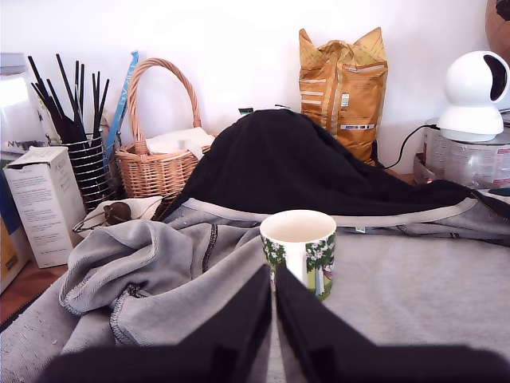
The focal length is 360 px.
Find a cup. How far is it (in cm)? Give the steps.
Location: (300, 248)
Endpoints: (264, 250), (333, 256)
Apparent span = √((333 − 264)² + (256 − 250)²) = 69 px
Physical span ≈ 7.1 cm
Depth = focal length × physical span ÷ apparent span = 360 × 7.1 ÷ 69 = 37.0 cm
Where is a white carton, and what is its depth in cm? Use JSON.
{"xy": [45, 204], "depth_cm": 46.4}
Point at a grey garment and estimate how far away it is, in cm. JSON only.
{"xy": [143, 270], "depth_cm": 38.8}
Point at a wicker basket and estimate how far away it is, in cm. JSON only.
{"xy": [159, 164], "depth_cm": 60.3}
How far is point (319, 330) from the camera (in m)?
0.084
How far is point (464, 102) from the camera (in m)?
0.526
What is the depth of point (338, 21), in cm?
66.9
